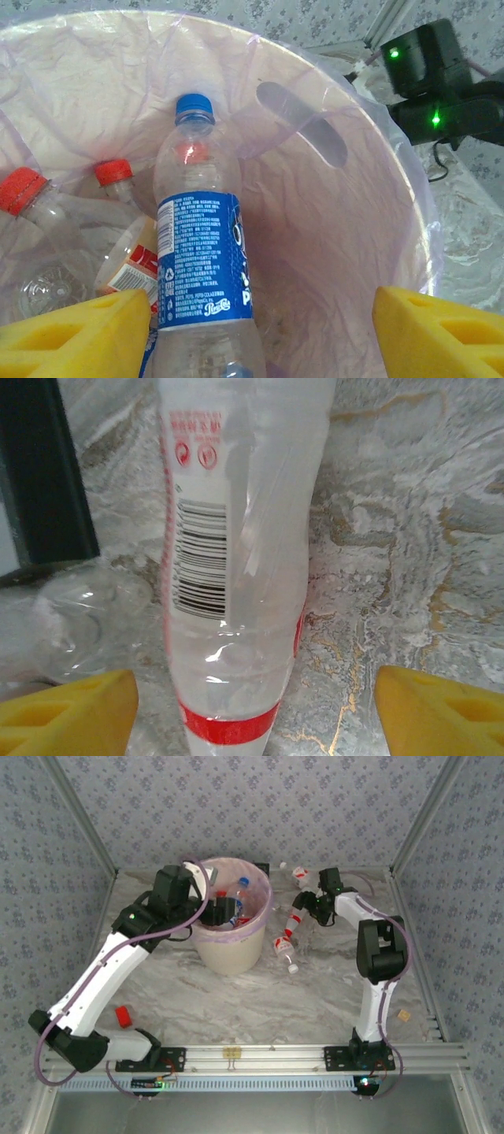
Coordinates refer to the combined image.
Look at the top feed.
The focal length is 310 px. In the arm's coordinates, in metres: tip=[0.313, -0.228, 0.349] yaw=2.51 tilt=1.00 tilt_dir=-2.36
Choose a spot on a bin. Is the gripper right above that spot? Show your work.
Bin: at (338, 244)
Going straight down, the gripper lands at: (222, 333)
Error right in the image ≈ 0.089 m
Error up in the image ≈ 0.066 m
Image right, in the arm's axes = (cos(yaw), sin(yaw)) = (cos(2.51), sin(2.51)) = (-0.807, 0.590)
Image up, in the arm's axes = (-sin(yaw), cos(yaw)) = (-0.590, -0.807)
Move = error right * image right + error up * image up = 0.089 * (-0.807, 0.590) + 0.066 * (-0.590, -0.807) = (-0.111, -0.001) m
Goal = tip + move = (0.313, -0.228) + (-0.111, -0.001) = (0.202, -0.229) m
Distance to move = sqrt((-0.111)^2 + (-0.001)^2) = 0.111 m
Lined up (within 0.02 m)? 0.111 >= 0.02, so no
